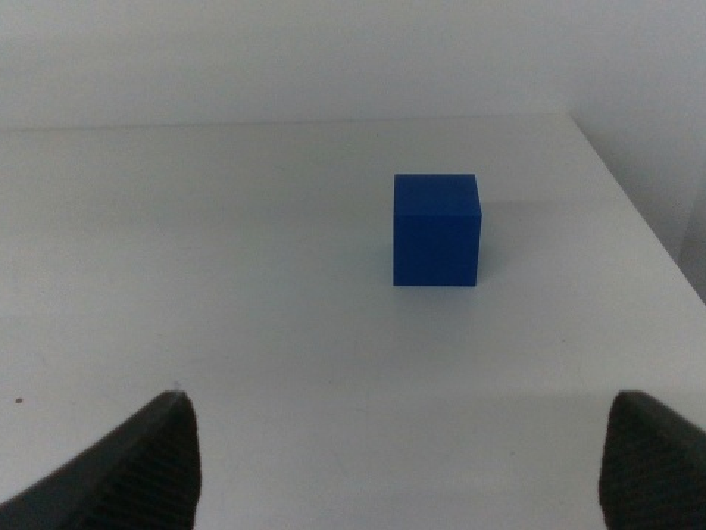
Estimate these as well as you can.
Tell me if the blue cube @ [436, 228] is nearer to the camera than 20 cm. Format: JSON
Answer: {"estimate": false}
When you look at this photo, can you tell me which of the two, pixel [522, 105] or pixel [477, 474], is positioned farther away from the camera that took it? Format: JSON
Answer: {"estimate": "pixel [522, 105]"}
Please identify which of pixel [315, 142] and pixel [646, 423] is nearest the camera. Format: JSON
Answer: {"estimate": "pixel [646, 423]"}
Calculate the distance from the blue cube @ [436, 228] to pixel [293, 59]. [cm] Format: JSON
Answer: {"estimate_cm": 27.9}
